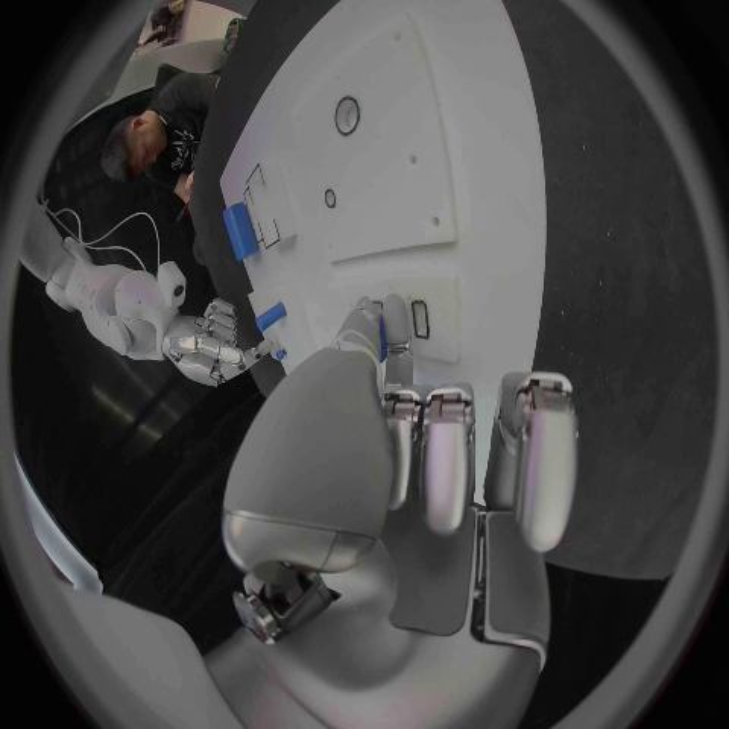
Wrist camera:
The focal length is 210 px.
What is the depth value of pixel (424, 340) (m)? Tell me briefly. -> From the lens, pixel (424, 340) is about 0.149 m away.
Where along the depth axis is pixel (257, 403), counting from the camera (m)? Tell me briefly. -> From where the picture was taken, pixel (257, 403) is about 1.199 m away.
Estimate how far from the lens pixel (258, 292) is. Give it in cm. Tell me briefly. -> In camera coordinates, pixel (258, 292) has a depth of 28.2 cm.
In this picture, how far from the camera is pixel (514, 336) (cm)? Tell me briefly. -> From where the picture was taken, pixel (514, 336) is about 11.2 cm away.
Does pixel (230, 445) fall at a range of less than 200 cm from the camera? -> yes
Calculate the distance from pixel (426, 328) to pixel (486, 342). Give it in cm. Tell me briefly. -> Pixel (486, 342) lies at a distance from pixel (426, 328) of about 4.4 cm.
